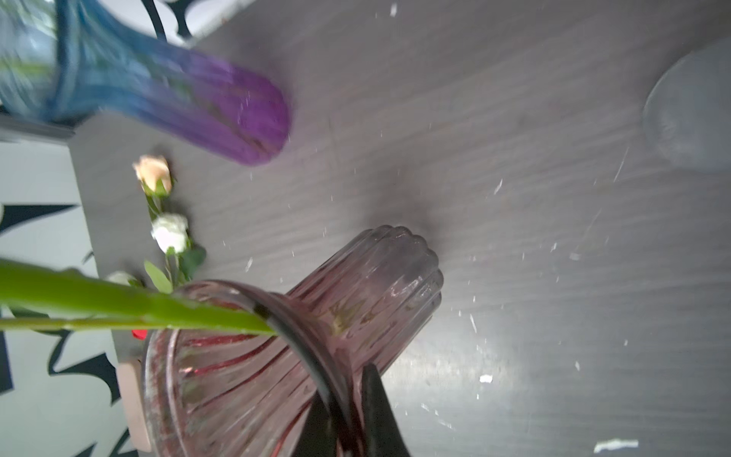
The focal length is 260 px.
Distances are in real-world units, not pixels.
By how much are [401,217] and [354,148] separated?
3.81 inches

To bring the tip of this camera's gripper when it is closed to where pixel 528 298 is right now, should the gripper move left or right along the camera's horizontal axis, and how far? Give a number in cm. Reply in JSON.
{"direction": "right", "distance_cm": 17.6}

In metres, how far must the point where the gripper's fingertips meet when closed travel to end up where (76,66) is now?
0.219

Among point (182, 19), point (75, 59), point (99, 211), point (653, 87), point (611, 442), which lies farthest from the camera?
point (99, 211)

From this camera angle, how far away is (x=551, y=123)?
23.6 centimetres

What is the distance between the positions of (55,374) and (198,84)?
684 millimetres

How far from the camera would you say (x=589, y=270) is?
23.4 centimetres

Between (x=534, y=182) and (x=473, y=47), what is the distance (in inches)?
5.44

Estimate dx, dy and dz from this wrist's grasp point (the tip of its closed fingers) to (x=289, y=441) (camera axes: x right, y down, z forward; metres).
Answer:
(-0.026, 0.034, 0.015)

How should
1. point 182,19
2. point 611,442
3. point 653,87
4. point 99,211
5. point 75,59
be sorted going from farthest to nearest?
1. point 99,211
2. point 182,19
3. point 611,442
4. point 653,87
5. point 75,59

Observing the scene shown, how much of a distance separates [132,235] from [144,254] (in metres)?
0.047

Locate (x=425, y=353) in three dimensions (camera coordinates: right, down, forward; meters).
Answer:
(0.085, 0.134, 0.298)

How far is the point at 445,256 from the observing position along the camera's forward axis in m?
0.281

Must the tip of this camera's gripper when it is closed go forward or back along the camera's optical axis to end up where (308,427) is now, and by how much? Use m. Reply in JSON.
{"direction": "back", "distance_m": 0.030}

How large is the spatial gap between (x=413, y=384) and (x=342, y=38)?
1.301ft

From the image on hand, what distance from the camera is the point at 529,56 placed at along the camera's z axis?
0.238m

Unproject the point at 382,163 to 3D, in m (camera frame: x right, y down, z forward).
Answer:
(0.034, -0.073, 0.298)

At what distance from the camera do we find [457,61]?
259mm

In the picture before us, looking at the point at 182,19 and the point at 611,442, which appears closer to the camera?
the point at 611,442

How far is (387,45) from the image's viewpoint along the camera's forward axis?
0.284 metres

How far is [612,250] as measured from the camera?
22.7cm

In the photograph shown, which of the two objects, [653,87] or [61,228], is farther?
[61,228]

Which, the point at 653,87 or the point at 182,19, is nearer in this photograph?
the point at 653,87

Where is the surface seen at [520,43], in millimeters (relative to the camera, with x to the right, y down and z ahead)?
(158, -164, 239)

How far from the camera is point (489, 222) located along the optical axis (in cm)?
26.1

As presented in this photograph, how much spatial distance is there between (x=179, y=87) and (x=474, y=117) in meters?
0.269

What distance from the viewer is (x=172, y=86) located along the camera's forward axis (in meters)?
0.203
